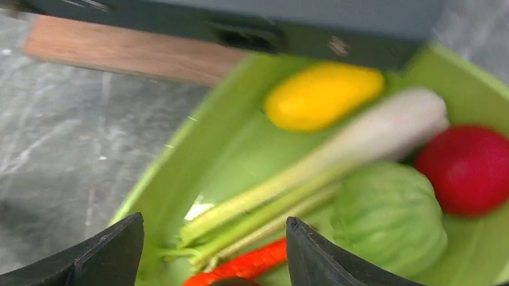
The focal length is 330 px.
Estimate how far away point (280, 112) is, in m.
0.339
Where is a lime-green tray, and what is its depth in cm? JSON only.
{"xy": [227, 150], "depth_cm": 37.2}
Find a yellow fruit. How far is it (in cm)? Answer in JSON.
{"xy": [334, 87], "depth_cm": 32.3}
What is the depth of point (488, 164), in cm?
26.5
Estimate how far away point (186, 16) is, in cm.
14.5
